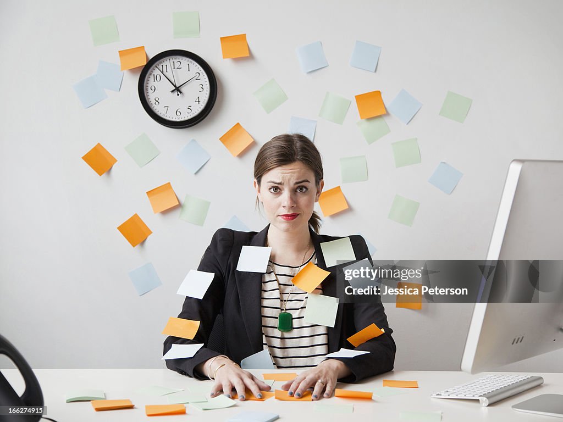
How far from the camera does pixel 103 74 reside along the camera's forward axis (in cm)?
206

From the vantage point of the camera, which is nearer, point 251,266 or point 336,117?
point 251,266

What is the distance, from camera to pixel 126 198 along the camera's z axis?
208cm

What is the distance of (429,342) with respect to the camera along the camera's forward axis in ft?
6.66

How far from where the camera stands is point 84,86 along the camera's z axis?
2062 millimetres

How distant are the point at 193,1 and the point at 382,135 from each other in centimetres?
92

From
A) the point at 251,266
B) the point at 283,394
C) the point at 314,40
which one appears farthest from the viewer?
the point at 314,40

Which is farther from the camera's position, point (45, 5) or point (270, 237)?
point (45, 5)

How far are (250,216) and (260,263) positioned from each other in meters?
0.52

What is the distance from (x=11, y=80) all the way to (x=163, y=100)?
0.63m

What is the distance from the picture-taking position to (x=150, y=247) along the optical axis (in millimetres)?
2084

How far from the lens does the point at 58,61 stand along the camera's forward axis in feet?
6.79

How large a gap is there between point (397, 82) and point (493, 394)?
130cm

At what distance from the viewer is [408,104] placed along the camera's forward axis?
200cm

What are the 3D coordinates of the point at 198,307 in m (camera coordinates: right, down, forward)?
(-0.24, 0.28, 1.49)

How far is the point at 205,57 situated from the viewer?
2.04 m

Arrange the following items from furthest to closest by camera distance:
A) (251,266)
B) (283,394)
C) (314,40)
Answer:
1. (314,40)
2. (251,266)
3. (283,394)

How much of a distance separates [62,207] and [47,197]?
73mm

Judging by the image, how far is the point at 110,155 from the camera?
207 centimetres

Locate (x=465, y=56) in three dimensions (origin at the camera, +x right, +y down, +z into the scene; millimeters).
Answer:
(713, -598, 1984)

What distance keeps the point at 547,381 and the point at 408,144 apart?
3.44ft

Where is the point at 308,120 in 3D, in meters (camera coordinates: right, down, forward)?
(0.11, -0.36, 2.03)

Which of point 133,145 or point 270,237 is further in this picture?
point 133,145
